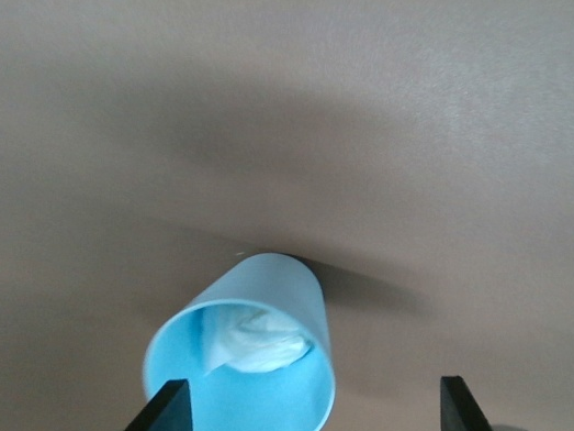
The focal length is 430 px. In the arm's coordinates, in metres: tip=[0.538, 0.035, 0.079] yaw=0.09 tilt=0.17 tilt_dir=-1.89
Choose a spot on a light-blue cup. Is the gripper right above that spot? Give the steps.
Light-blue cup: at (252, 418)
Where the gripper would land: (326, 335)
Error right in the picture ~ -0.034 m
Error up in the picture ~ -0.035 m
Picture right, in the arm's axes = (cos(yaw), sin(yaw)) = (cos(0.09), sin(0.09)) = (0.996, 0.090)
Picture up, in the arm's axes = (-sin(yaw), cos(yaw)) = (-0.090, 0.996)
Move = error right * picture right + error up * picture up = -0.034 * (0.996, 0.090) + (-0.035) * (-0.090, 0.996) = (-0.031, -0.038) m
Target = tip + move = (0.538, 0.035) + (-0.031, -0.038) = (0.507, -0.003) m
Length of the move = sqrt((-0.031)**2 + (-0.038)**2) = 0.049 m
Lined up (within 0.02 m)? 0.049 >= 0.02, so no
